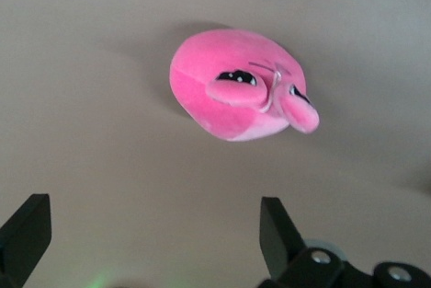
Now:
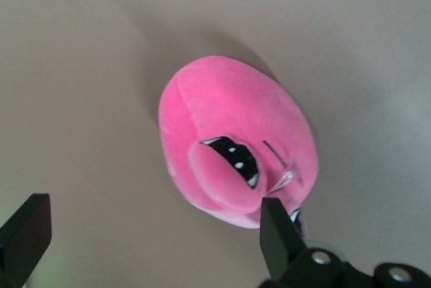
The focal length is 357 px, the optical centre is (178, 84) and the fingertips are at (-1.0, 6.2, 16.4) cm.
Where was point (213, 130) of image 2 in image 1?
[213, 75]
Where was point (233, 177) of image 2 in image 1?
[240, 84]
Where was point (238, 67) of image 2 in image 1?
[207, 34]
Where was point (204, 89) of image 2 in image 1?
[194, 58]
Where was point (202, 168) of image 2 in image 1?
[219, 92]
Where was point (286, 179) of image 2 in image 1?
[278, 77]
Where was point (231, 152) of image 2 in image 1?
[230, 76]
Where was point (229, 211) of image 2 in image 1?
[256, 118]
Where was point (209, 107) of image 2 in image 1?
[203, 65]
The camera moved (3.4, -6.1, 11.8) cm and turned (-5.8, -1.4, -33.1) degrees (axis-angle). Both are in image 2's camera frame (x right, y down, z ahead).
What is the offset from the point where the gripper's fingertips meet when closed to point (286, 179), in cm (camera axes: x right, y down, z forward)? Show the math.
Match in image 1: (278, 77)
Lens distortion: small
With the camera's turn undone = (278, 77) rotated by (5.8, 1.4, 33.1) degrees = (285, 101)
Parallax in y = 101 − 179 = -78 px
Pixels from centre = 101 − 84 = 17 px
Depth = (focal length × move down − pixels from centre × move ahead) / parallax = (357 × (-6.1) − 17 × 11.8) / (-78) = (-2177.7 − 200.6) / (-78) = -2378.3 / (-78) = 30.5 cm
Right of the camera = (x − centre x) × depth / focal length = (286 − 178) × 30.5 / 357 = 9.2 cm
Down from the camera = (y − centre y) × depth / focal length = (179 − 84) × 30.5 / 357 = 8.1 cm
Offset = (right, down, depth) − fingertips = (9.2, 8.1, 30.5) − (-1.0, 6.2, 16.4) = (10.2, 1.9, 14.1) cm
Between the fingers? no
